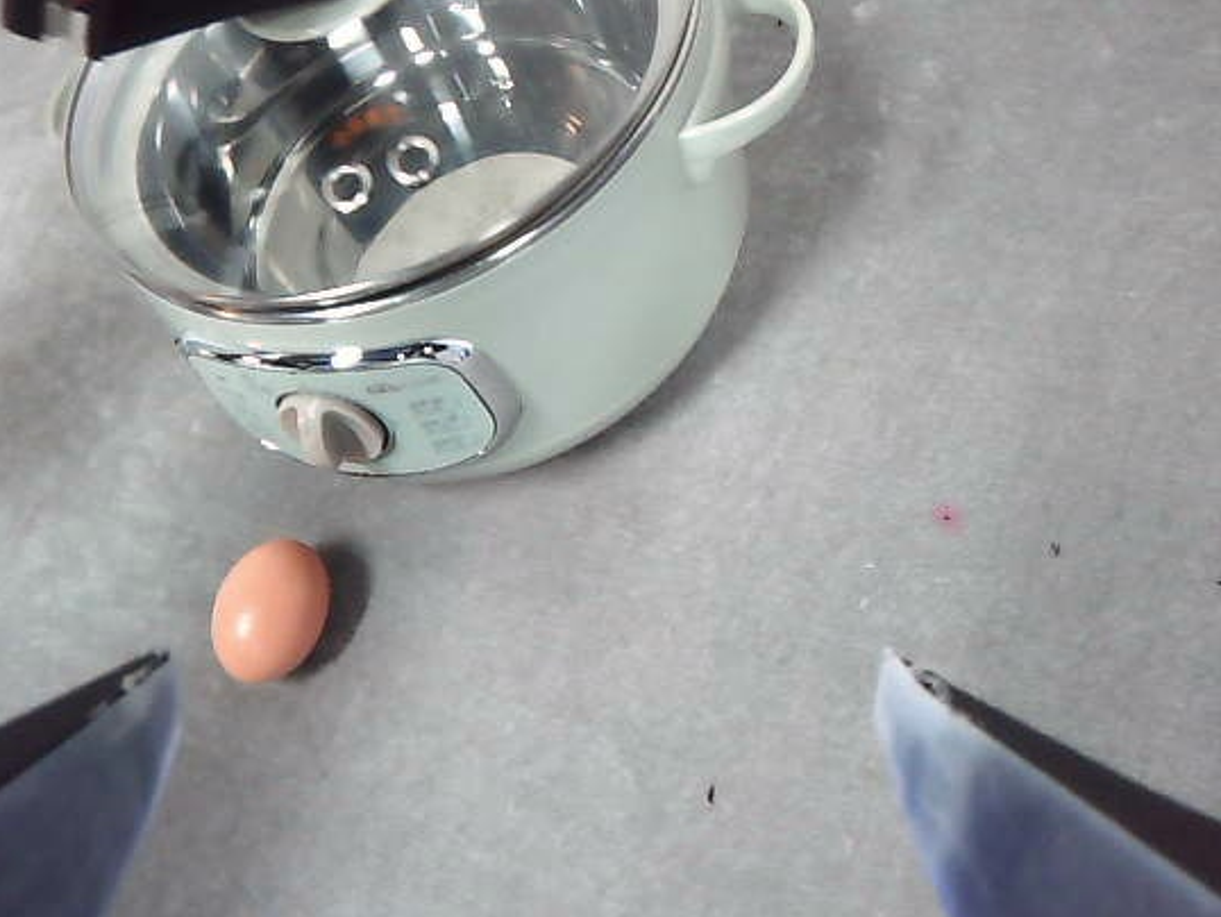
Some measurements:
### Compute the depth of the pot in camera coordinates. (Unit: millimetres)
339 mm

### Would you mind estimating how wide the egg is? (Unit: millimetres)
43 mm

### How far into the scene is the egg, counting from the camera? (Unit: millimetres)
394 mm

